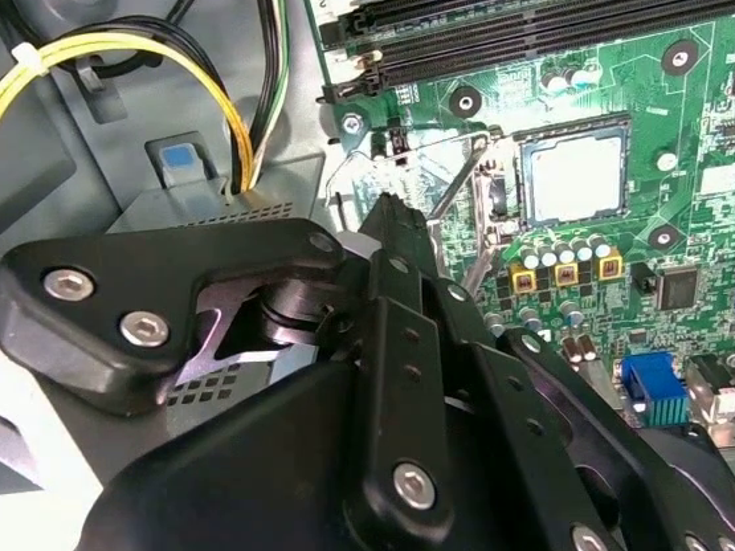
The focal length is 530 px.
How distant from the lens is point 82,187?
21.9 centimetres

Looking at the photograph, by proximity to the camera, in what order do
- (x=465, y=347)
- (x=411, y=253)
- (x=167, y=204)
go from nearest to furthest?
(x=465, y=347), (x=411, y=253), (x=167, y=204)

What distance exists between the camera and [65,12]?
191mm

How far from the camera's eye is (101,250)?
0.264 ft

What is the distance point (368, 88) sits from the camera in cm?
17.9

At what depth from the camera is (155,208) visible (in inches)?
8.41

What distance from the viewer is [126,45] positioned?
135mm

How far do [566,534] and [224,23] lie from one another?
7.64 inches

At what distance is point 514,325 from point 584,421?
15.3 cm

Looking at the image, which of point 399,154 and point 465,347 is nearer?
point 465,347

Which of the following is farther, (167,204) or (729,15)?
(167,204)

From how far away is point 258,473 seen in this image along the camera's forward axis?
0.063 m

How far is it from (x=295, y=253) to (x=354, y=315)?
0.017 metres

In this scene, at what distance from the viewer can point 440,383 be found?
85mm

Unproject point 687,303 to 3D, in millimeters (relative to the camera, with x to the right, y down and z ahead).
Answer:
(147, 13, 242)

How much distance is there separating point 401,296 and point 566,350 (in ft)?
0.576

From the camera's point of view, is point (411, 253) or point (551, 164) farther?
point (551, 164)

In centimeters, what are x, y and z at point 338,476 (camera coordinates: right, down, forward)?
(-0.4, 2.6, 6.8)

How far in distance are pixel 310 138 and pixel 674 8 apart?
13.7 cm

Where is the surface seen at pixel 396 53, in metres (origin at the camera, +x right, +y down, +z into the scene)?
(0.010, -0.078, 0.183)

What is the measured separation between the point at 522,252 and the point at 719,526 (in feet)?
0.494

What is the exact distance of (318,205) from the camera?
7.37 inches

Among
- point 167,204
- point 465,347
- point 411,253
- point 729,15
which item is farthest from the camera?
point 167,204
